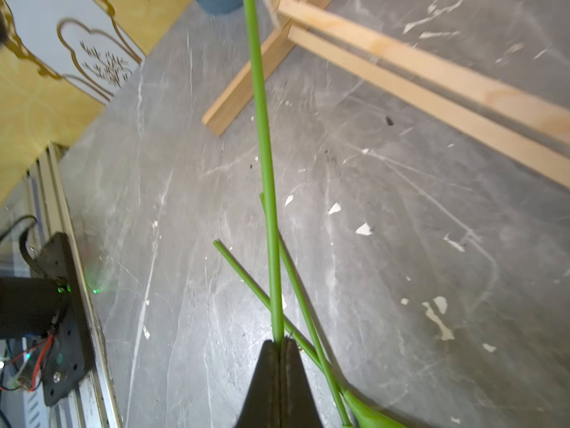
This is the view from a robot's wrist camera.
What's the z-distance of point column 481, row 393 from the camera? 14.5 cm.
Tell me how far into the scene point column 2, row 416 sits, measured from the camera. 28.1 cm.
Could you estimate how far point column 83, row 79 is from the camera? 41.7 cm.
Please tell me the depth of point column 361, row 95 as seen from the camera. 23.0 cm.
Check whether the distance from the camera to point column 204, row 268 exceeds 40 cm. No.
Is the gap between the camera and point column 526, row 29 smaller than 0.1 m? No.
